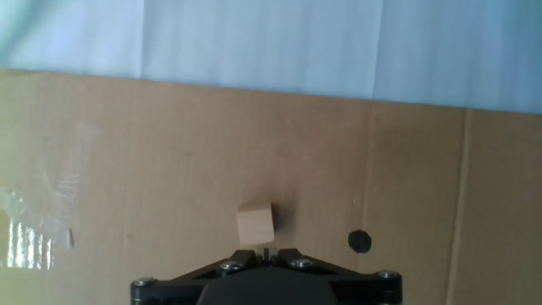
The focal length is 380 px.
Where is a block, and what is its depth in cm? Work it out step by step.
Location: (255, 214)
Endpoints: (253, 203), (257, 244)
Apparent span = √((257 − 253)² + (244 − 203)²) = 41 px
True span ≈ 3.8 cm
Distance = focal length × true span ÷ apparent span = 380 × 3.8 ÷ 41 = 35.2 cm
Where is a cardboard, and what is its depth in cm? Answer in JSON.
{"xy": [418, 174], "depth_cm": 35.6}
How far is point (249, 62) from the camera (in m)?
0.35
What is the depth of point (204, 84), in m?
0.35
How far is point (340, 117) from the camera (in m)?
0.35
